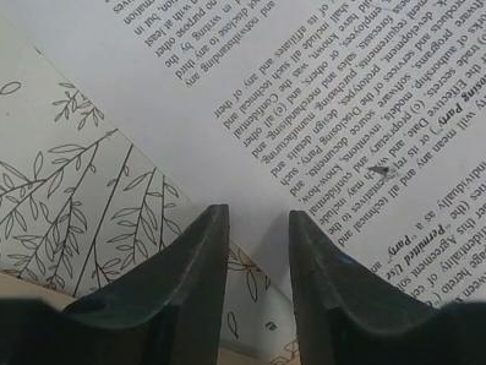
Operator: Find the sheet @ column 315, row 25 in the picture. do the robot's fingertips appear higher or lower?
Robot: The robot's fingertips are lower in the picture.
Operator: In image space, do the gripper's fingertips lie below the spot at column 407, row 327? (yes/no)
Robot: No.
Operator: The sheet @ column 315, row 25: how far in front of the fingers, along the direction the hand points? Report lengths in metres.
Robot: Around 0.053 metres forward.
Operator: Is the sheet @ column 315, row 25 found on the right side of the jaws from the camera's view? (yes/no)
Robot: Yes.
